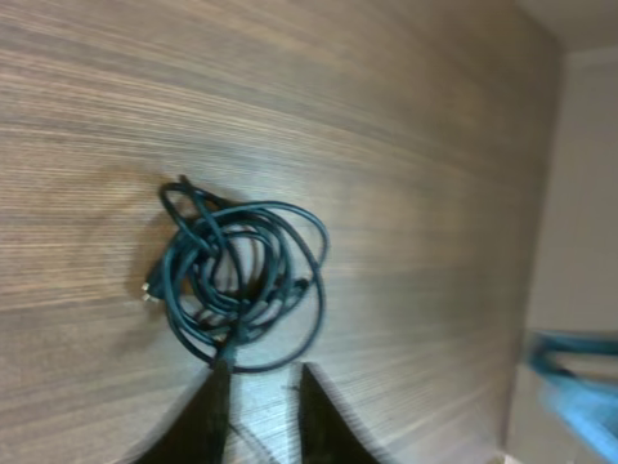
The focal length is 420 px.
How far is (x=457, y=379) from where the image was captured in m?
0.686

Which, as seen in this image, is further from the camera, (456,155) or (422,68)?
(456,155)

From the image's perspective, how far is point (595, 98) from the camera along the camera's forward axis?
77.7 centimetres

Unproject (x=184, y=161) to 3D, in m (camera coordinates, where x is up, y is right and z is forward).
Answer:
(0.053, -0.094, 0.307)

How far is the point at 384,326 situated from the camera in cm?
52.0

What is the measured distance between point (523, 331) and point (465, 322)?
0.844ft

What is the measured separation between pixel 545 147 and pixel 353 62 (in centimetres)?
53.3

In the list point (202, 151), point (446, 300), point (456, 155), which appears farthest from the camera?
point (446, 300)

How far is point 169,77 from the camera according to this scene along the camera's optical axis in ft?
0.950

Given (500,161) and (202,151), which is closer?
(202,151)

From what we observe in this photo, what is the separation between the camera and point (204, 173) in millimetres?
319

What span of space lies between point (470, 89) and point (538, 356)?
0.457 meters

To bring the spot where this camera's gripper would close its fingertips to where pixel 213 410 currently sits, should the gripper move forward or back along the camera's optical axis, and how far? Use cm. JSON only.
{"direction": "back", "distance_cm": 2.8}

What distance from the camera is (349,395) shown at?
0.490m

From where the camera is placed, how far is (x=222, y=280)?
34.3cm

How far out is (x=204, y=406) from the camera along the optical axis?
0.068 m

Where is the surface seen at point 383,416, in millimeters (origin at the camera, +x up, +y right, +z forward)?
(-239, 94, 548)

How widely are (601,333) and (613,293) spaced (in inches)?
2.87

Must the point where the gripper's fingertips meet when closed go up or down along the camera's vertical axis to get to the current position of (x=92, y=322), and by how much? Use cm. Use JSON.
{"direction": "down", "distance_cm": 2.9}

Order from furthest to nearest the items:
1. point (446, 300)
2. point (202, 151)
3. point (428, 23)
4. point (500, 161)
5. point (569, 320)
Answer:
point (569, 320), point (500, 161), point (446, 300), point (428, 23), point (202, 151)

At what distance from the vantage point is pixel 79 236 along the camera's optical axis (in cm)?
26.1

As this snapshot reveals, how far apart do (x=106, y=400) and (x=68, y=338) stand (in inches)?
2.26

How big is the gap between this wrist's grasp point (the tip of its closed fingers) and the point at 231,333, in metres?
0.259

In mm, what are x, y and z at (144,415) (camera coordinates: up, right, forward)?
(-142, -127, 311)

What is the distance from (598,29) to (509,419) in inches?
28.53

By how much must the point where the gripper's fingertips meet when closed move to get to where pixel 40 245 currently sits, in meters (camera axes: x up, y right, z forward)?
(0.025, -0.158, 0.151)
